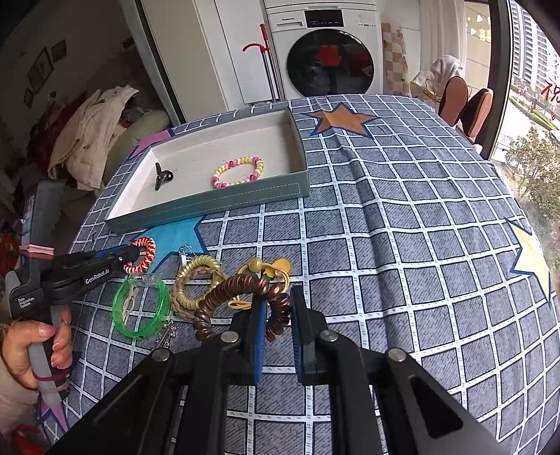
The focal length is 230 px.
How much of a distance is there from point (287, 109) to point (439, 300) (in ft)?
1.199

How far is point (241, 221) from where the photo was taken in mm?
247

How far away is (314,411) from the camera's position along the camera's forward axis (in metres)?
0.118

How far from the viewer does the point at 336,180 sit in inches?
10.29

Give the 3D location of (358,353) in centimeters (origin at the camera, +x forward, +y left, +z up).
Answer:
(6.3, -2.6, -4.2)

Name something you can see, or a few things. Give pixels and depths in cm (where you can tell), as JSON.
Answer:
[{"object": "orange tie", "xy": [142, 256]}, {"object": "small metal clip", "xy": [167, 331], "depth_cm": 17.1}, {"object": "brown spiral hair tie", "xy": [238, 298]}, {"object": "green bangle", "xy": [142, 305]}]

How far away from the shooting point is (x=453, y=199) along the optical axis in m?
0.213

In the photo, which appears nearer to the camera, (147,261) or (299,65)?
(147,261)

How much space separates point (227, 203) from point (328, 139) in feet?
0.632

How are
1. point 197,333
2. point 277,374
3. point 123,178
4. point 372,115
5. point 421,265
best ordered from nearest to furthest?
point 197,333 → point 277,374 → point 421,265 → point 372,115 → point 123,178

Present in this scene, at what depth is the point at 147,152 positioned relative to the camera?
1.248 feet

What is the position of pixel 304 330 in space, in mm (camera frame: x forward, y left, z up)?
(78, -9, -39)

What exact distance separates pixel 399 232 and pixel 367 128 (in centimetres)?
23.1

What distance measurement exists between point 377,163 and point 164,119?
1.197m

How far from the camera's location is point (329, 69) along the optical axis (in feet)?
3.329

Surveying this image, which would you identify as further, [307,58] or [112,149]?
[307,58]

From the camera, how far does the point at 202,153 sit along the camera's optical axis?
37.0cm

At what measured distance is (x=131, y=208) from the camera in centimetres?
31.7
